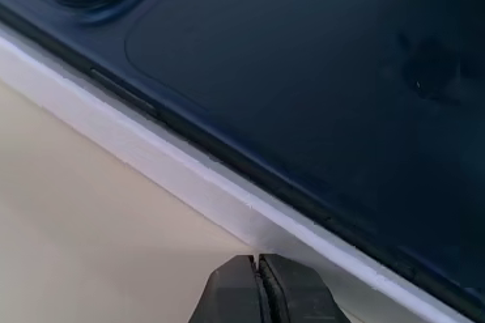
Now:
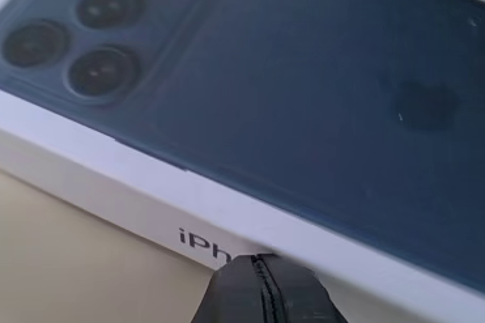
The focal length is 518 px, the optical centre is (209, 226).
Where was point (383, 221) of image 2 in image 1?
moved
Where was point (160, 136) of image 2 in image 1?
moved
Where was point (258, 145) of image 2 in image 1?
moved
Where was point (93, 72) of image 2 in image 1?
moved
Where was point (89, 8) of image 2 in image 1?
moved
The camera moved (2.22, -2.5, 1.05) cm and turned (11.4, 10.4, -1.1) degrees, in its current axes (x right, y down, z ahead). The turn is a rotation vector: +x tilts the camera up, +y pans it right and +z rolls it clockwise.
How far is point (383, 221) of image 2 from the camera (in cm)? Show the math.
Same point in image 1: it moved, so can't triangulate
Depth by eye ≈ 9.3 cm
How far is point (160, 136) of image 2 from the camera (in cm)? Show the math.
Same point in image 1: it moved, so can't triangulate
Depth by eye ≈ 10.1 cm
